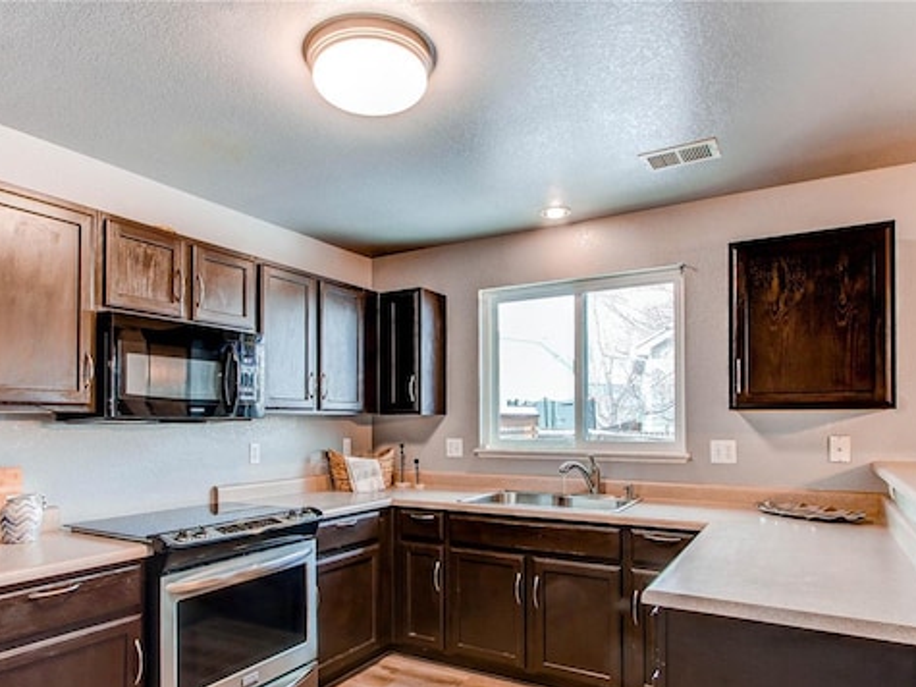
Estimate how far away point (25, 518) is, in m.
2.186
